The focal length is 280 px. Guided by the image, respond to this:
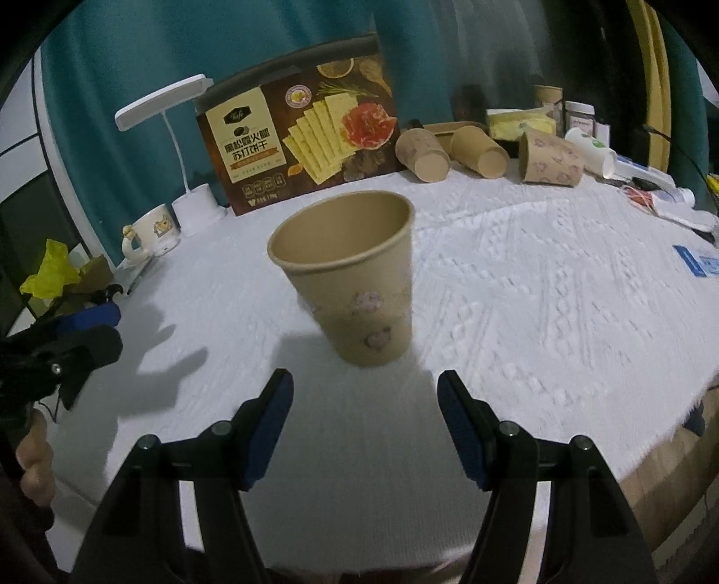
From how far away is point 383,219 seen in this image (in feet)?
0.487

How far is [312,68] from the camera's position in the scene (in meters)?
0.306

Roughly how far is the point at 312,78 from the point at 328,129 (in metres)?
0.093

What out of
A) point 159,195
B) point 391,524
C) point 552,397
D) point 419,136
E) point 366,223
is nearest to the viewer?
point 391,524

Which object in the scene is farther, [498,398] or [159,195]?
[159,195]

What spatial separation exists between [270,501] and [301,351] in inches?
4.04

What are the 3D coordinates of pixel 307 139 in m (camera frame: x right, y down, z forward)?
(-0.091, -0.264, 0.388)

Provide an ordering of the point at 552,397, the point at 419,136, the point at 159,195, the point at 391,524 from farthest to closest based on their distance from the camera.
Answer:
the point at 159,195
the point at 419,136
the point at 552,397
the point at 391,524

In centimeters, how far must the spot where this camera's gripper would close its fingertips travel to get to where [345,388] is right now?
3.3

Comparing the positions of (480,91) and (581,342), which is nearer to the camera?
(581,342)

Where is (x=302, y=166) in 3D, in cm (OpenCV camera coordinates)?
(-10.3, -22.7, 41.9)

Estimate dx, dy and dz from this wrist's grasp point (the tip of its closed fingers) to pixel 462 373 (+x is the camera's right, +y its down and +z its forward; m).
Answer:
(0.054, 0.004, 0.015)

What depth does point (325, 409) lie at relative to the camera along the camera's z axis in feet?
0.486

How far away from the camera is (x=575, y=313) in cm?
14.8

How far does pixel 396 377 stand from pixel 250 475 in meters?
0.104

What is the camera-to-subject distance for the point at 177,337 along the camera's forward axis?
0.761 feet

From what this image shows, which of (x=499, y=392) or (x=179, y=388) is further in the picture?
(x=179, y=388)

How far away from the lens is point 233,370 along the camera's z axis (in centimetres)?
18.4

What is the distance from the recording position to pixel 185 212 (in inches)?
18.15

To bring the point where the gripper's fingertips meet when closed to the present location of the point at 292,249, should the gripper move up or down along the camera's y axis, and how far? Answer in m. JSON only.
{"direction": "up", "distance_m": 0.065}

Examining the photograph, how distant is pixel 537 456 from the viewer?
2.19 inches

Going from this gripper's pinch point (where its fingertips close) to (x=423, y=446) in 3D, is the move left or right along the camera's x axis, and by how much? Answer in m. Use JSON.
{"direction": "right", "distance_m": 0.028}

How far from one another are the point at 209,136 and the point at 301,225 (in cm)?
39.7

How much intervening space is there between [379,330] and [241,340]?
0.127m

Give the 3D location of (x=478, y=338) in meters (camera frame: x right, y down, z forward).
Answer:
(0.070, 0.023, 0.158)

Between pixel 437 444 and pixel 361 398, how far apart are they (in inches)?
1.99

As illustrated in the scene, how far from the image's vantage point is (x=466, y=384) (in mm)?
138
